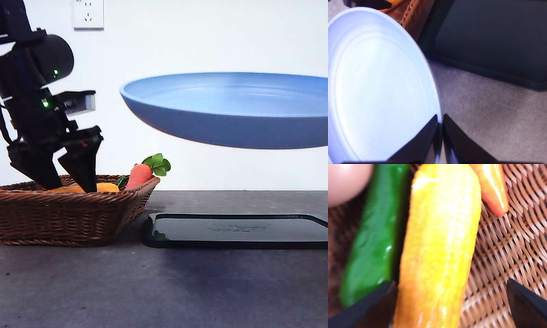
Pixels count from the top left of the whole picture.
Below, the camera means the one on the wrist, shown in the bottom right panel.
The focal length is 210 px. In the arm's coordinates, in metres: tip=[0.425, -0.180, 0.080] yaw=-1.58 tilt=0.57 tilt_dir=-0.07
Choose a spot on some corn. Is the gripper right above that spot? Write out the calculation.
Corn: pixel (440, 248)
Spot straight below the gripper: (453, 285)
Error right in the image ~ -0.008 m
Error up in the image ~ 0.020 m
Image right, in the arm's axes = (cos(yaw), sin(yaw)) = (cos(-1.58), sin(-1.58)) = (-0.009, -1.000)
Image up, in the arm's axes = (-sin(yaw), cos(yaw)) = (1.000, -0.009)
Move = error right * image right + error up * image up = -0.008 * (-0.009, -1.000) + 0.020 * (1.000, -0.009) = (0.020, 0.008) m
New position = tip + move = (0.425, -0.180) + (0.020, 0.008) = (0.445, -0.172) m
Distance to move = sqrt(0.020**2 + 0.008**2) = 0.022 m
Lined up (within 0.02 m)? 0.022 >= 0.02, so no
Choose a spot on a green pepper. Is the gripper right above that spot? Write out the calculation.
Green pepper: pixel (379, 225)
Spot straight below the gripper: (453, 285)
Error right in the image ~ -0.046 m
Error up in the image ~ 0.037 m
Image right, in the arm's axes = (cos(yaw), sin(yaw)) = (cos(-1.58), sin(-1.58)) = (-0.009, -1.000)
Image up, in the arm's axes = (-sin(yaw), cos(yaw)) = (1.000, -0.009)
Move = error right * image right + error up * image up = -0.046 * (-0.009, -1.000) + 0.037 * (1.000, -0.009) = (0.037, 0.046) m
New position = tip + move = (0.425, -0.180) + (0.037, 0.046) = (0.462, -0.134) m
Distance to move = sqrt(0.037**2 + 0.046**2) = 0.059 m
Lined up (within 0.02 m)? 0.059 >= 0.02, so no
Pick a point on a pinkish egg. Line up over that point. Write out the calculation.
Pinkish egg: pixel (333, 169)
Spot straight below the gripper: (453, 285)
Error right in the image ~ -0.077 m
Error up in the image ~ 0.073 m
Image right, in the arm's axes = (cos(yaw), sin(yaw)) = (cos(-1.58), sin(-1.58)) = (-0.009, -1.000)
Image up, in the arm's axes = (-sin(yaw), cos(yaw)) = (1.000, -0.009)
Move = error right * image right + error up * image up = -0.077 * (-0.009, -1.000) + 0.073 * (1.000, -0.009) = (0.074, 0.076) m
New position = tip + move = (0.425, -0.180) + (0.074, 0.076) = (0.499, -0.104) m
Distance to move = sqrt(0.074**2 + 0.076**2) = 0.106 m
Lined up before moving (within 0.02 m)? 0.106 >= 0.02, so no
